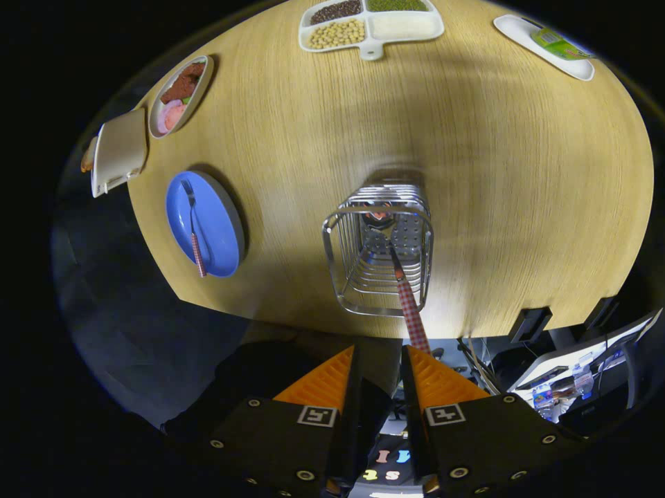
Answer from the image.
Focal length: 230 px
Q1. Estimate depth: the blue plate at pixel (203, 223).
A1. approximately 13.9 inches

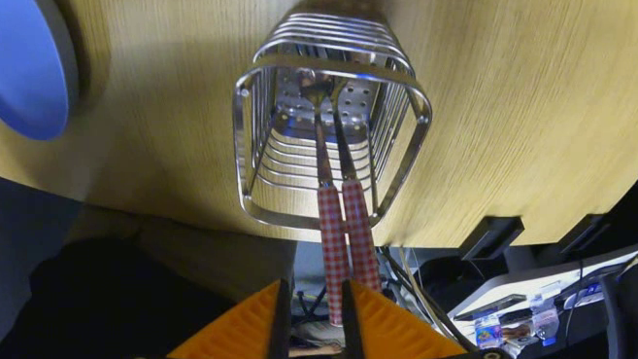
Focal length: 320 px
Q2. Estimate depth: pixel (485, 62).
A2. approximately 7.0 inches

